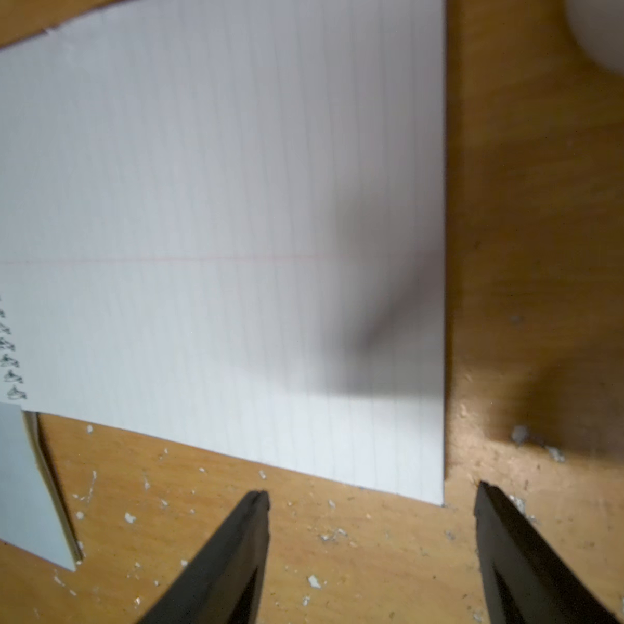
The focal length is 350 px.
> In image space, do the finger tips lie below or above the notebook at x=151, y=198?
In the picture, the finger tips are below the notebook at x=151, y=198.
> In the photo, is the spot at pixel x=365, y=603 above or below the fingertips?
The spot at pixel x=365, y=603 appears below the fingertips in the photo.
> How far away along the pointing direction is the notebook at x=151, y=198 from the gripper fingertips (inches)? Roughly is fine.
About 3in along the axis.
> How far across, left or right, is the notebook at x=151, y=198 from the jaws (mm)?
79mm left, approximately.
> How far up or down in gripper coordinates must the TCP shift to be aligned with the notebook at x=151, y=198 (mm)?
It's 65mm up in the gripper's frame.
